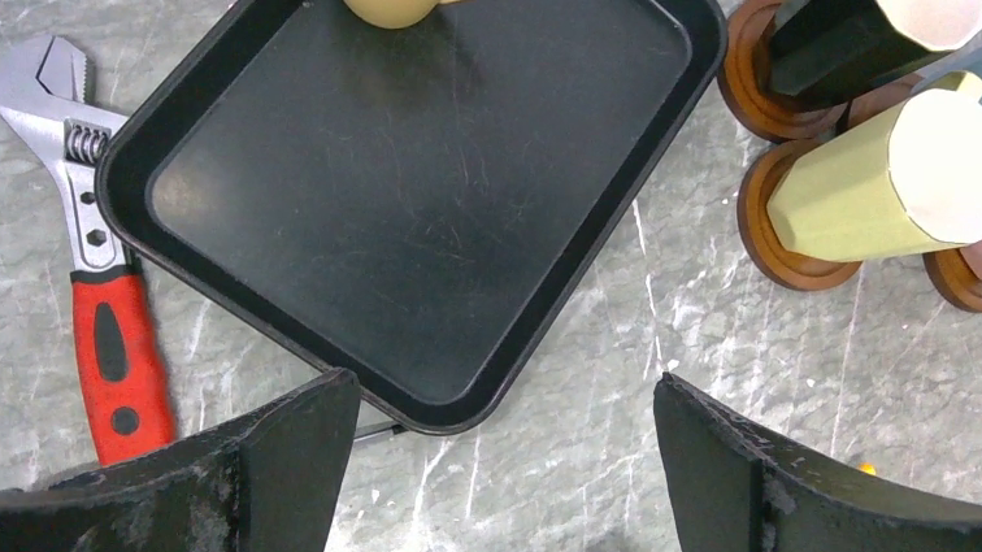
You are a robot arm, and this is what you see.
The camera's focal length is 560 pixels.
Is the wrench @ 40,77 on the gripper's right or left side?
=> left
Would the gripper still be short of the wrench @ 40,77 after advancing 270 millimetres in the direction it points? True or false?
=> false
